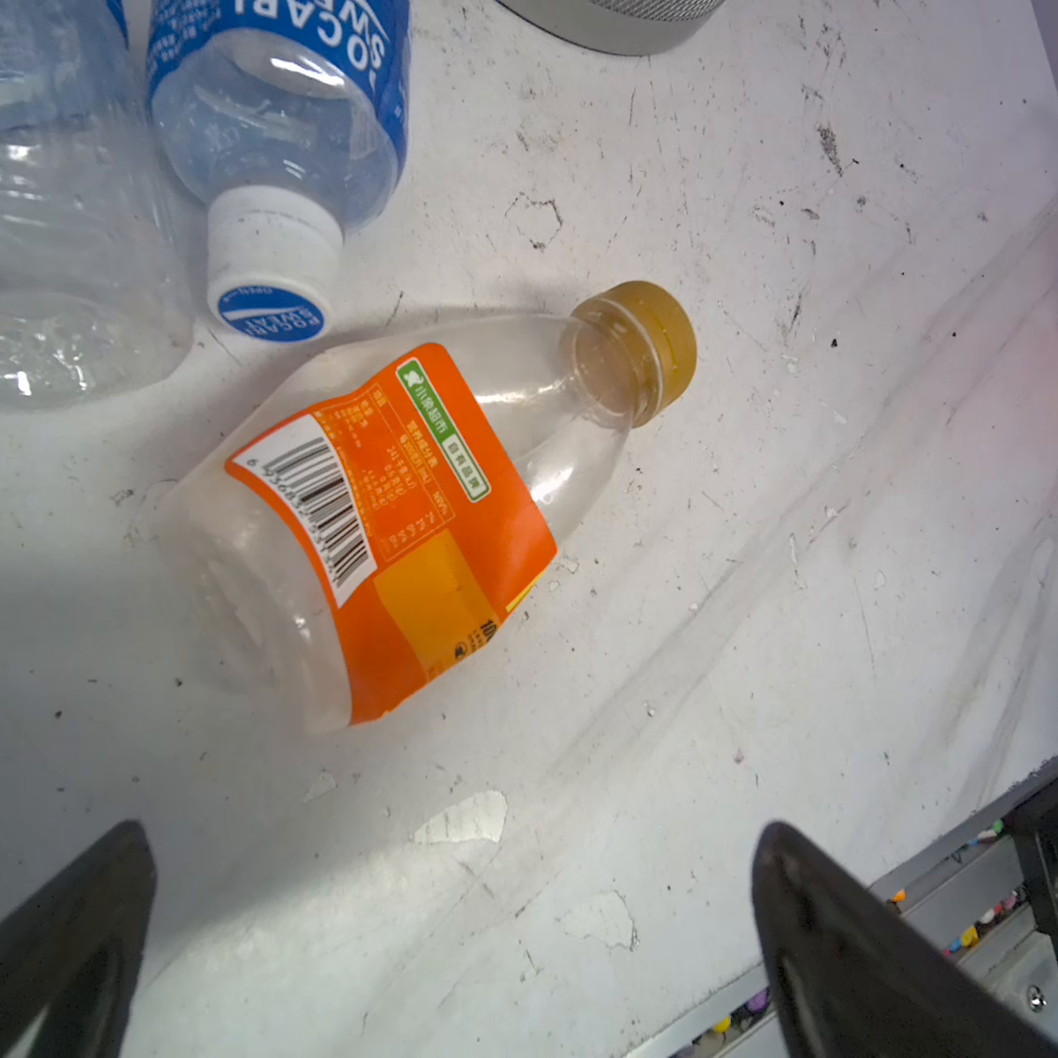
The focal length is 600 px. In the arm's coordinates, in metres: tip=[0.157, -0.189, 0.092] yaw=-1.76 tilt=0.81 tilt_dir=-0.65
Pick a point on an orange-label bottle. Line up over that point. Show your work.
Orange-label bottle: at (406, 512)
Spot straight below the gripper: (332, 787)
Offset right in the picture: about 0.009 m
Offset up in the picture: about 0.065 m
Picture right, in the arm's axes = (cos(yaw), sin(yaw)) = (cos(-1.76), sin(-1.76)) = (-0.188, -0.982)
Picture up, in the arm's axes = (-sin(yaw), cos(yaw)) = (0.982, -0.188)
Move = offset right * picture right + offset up * picture up = 0.009 * (-0.188, -0.982) + 0.065 * (0.982, -0.188) = (0.062, -0.021) m
Target = tip + move = (0.157, -0.189) + (0.062, -0.021) = (0.219, -0.210) m
Distance to move = sqrt(0.062^2 + (-0.021)^2) = 0.065 m
Lined up before moving (within 0.02 m)? 0.065 >= 0.02, so no
